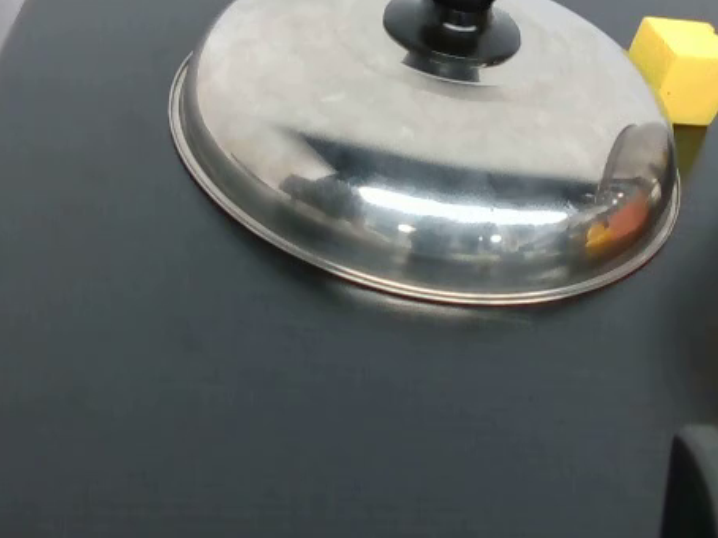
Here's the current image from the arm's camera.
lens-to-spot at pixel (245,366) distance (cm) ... 31.4
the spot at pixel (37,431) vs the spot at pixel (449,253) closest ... spot at pixel (37,431)
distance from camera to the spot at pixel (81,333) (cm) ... 31.5
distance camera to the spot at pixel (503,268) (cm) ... 35.4
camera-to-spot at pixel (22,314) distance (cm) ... 31.8
